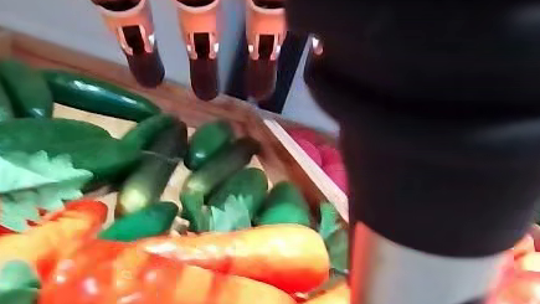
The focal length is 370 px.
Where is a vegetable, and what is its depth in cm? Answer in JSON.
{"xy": [75, 89], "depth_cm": 40.5}
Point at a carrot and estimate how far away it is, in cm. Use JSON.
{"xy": [118, 303], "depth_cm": 13.0}
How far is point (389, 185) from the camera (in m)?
0.065
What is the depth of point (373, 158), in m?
0.064
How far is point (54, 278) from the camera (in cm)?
13.5
